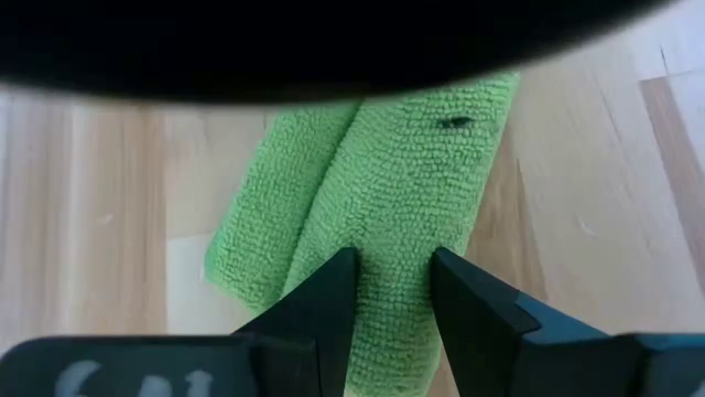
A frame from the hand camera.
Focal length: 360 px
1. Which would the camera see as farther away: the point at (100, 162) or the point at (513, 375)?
The point at (100, 162).
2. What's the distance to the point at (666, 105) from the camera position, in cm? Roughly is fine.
Close to 12cm.
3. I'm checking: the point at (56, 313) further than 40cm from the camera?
no
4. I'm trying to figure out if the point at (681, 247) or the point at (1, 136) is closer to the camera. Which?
Going with the point at (681, 247).
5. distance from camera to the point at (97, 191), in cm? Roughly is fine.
Depth: 15cm.
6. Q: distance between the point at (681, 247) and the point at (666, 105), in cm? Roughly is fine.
That's roughly 5cm.
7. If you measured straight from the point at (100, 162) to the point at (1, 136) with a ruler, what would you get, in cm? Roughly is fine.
roughly 6cm
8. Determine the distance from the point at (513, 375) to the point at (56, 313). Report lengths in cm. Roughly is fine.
About 18cm apart.
